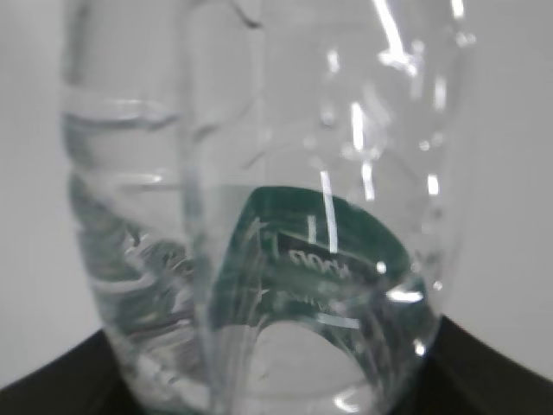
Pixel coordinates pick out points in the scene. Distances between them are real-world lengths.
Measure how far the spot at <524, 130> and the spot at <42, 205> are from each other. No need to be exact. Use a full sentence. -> The direct distance between the spot at <524, 130> and the spot at <42, 205> works out to 12 inches.
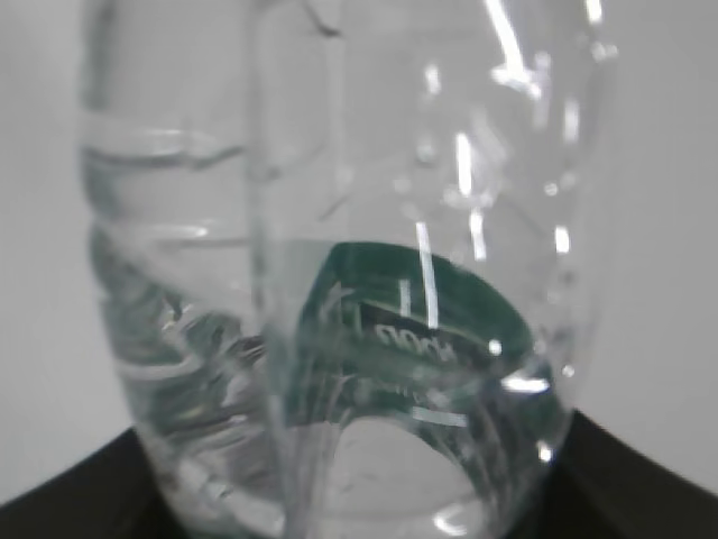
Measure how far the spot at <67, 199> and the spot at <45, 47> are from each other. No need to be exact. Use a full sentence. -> The direct distance between the spot at <67, 199> and the spot at <45, 47> works out to 3 inches.
